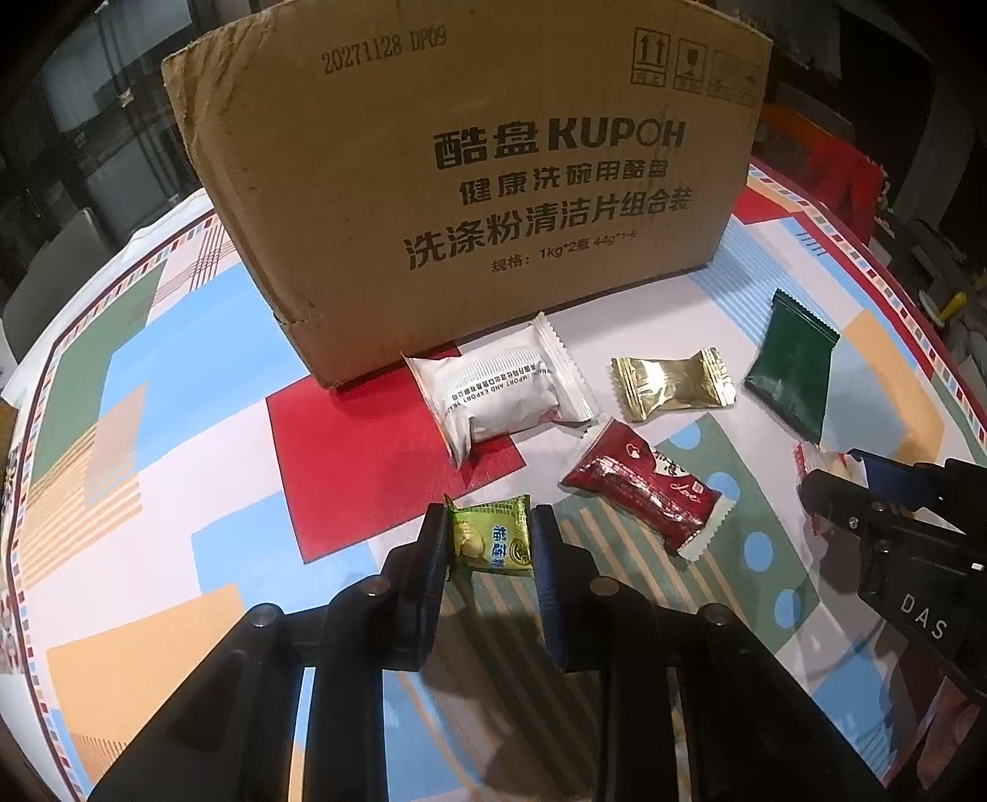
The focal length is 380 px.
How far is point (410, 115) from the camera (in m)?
0.077
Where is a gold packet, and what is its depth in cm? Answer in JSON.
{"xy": [697, 382], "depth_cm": 15.1}
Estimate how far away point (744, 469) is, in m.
0.137
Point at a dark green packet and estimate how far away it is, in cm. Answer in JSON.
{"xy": [789, 371], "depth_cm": 14.8}
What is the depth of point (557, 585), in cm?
7.6
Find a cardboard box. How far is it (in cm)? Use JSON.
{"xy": [416, 174], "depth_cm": 9.4}
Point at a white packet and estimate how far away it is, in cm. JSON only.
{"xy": [516, 382], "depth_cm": 13.2}
